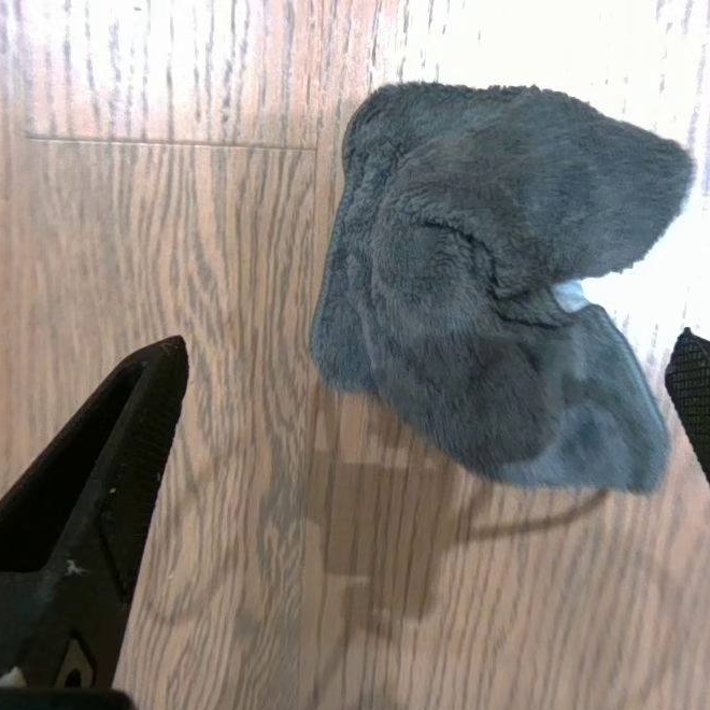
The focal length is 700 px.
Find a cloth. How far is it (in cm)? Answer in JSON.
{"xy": [482, 268], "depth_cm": 22.2}
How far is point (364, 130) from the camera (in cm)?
27.1
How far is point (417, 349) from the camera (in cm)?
22.8
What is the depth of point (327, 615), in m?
0.322
